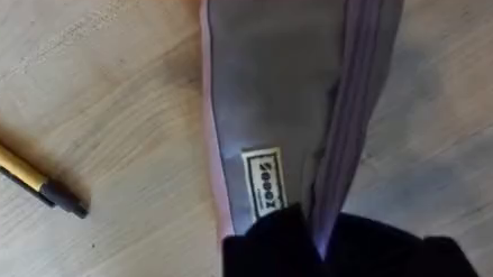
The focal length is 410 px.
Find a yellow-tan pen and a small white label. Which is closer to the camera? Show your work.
Yellow-tan pen: pixel (43, 186), depth ≈ 26.4 cm
Small white label: pixel (263, 160), depth ≈ 21.2 cm
Depths: 21.2 < 26.4
Answer: small white label
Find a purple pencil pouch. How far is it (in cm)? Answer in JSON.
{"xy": [298, 46], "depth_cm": 20.0}
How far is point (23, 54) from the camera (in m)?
0.261
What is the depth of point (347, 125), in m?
0.178
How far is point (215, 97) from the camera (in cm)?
21.6
